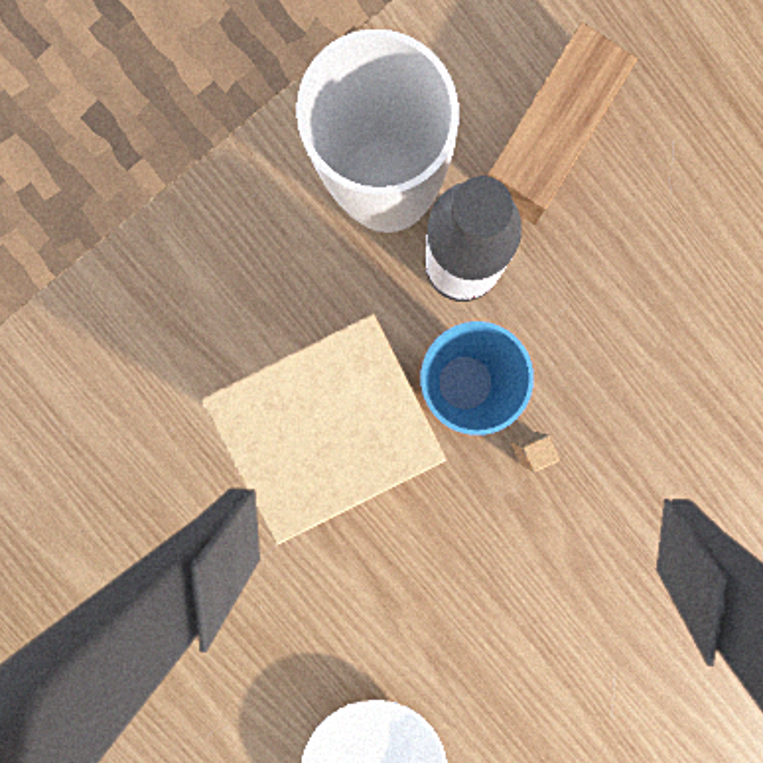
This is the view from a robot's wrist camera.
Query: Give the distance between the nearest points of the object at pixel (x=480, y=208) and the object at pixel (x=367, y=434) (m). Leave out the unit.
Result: 0.052
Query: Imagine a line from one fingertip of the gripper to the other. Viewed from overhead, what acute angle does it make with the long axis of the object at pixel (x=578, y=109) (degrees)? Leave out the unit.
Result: 60
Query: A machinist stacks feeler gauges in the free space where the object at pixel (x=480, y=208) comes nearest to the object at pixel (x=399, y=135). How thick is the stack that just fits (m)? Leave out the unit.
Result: 0.007
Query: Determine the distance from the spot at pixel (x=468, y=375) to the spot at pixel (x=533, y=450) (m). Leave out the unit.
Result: 0.081
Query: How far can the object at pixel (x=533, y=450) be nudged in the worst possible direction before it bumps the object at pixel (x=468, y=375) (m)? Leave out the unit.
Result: 0.024
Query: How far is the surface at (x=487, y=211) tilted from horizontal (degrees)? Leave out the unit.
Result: 0
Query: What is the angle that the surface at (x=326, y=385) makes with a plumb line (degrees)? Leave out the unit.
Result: 90
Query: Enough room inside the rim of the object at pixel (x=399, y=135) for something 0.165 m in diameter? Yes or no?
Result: No.
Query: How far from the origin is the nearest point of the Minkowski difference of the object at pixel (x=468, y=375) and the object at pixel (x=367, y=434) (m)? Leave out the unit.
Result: 0.005
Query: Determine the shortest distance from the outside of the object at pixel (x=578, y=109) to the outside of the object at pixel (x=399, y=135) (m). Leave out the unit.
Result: 0.028
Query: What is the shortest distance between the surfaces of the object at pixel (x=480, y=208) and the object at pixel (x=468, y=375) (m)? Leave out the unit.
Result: 0.025
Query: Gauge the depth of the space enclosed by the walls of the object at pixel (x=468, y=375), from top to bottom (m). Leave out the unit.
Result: 0.099
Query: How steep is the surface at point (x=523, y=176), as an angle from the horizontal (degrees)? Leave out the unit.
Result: 0
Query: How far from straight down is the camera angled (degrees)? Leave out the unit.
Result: 3
